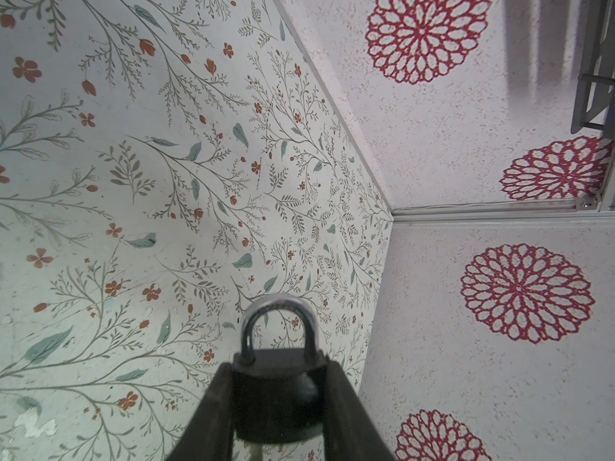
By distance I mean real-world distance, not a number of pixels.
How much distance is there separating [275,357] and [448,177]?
2.299 feet

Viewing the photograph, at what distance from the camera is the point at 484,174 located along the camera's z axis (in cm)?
63.1

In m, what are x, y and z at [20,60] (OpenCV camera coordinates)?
(-0.219, -0.122, 0.172)

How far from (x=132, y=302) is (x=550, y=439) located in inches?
27.06

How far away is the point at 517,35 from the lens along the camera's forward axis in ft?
1.336

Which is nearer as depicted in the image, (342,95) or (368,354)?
(342,95)

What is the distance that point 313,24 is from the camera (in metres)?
0.459

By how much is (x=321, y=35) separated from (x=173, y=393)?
567 millimetres

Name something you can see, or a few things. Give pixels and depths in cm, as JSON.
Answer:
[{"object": "black padlock", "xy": [273, 402], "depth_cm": 7.7}]

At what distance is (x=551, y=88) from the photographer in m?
0.453

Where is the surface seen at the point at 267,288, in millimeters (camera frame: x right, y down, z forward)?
(-62, 81, 380)

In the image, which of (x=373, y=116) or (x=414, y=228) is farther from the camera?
(x=414, y=228)

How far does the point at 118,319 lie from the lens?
226mm

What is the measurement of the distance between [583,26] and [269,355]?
56.2 cm

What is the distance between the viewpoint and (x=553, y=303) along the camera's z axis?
572 millimetres

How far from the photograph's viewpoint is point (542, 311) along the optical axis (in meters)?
0.575

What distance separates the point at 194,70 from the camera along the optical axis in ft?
0.943

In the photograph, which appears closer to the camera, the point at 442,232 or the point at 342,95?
the point at 342,95
